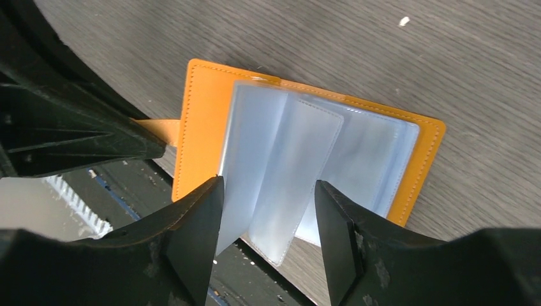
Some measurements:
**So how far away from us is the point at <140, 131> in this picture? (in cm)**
17.1 centimeters

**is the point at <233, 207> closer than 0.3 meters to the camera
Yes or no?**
Yes

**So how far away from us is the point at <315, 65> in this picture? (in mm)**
175 millimeters

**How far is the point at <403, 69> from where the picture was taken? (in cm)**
15.4 centimeters

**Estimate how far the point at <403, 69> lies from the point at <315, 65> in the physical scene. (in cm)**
5.1 centimeters

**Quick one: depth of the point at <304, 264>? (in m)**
0.207 meters

